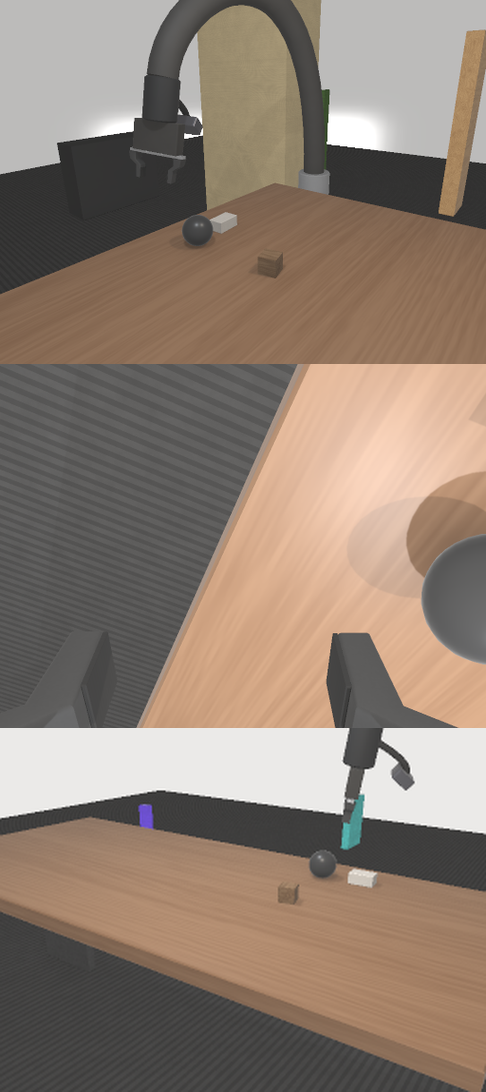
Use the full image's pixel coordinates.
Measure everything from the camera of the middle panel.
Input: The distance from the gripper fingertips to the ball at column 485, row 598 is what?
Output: 11.1cm
